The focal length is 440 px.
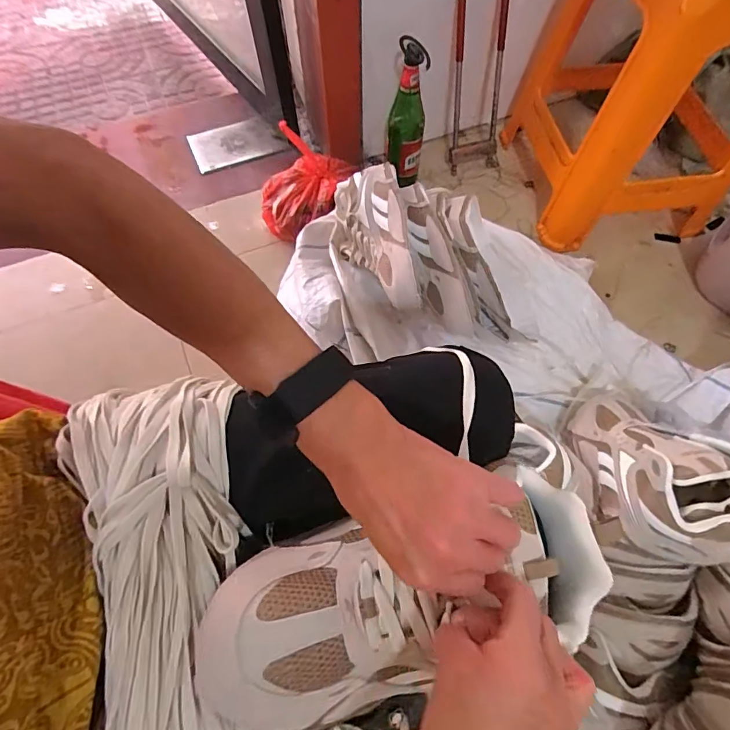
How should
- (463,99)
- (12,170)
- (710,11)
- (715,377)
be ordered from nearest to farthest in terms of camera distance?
(12,170) < (710,11) < (715,377) < (463,99)

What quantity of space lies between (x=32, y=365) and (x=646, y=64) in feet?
3.53

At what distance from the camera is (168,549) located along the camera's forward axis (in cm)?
32.3

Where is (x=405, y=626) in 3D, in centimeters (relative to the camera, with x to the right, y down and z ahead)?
(2.8, 16.0, 28.9)

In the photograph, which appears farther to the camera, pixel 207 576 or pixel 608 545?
pixel 608 545

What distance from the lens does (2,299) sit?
2.590 feet

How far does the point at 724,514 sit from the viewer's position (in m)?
0.45

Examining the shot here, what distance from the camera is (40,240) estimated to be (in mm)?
212

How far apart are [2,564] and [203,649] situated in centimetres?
12.6

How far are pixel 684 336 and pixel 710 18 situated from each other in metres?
0.52

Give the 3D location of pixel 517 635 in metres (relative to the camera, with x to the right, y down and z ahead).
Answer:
(0.078, 0.134, 0.231)

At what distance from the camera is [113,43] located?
1.03 m

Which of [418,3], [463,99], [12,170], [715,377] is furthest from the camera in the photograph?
[463,99]

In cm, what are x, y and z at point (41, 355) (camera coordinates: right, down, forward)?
(-55.0, -2.2, 80.9)

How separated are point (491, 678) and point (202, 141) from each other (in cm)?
100.3

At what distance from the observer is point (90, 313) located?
80.2 centimetres

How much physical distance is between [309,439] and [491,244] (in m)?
0.59

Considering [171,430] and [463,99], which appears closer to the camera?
[171,430]

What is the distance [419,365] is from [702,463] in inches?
14.18

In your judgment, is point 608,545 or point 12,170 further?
point 608,545

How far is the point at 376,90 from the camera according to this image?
1020 mm

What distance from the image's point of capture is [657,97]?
0.58 meters

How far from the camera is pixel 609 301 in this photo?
2.727 feet
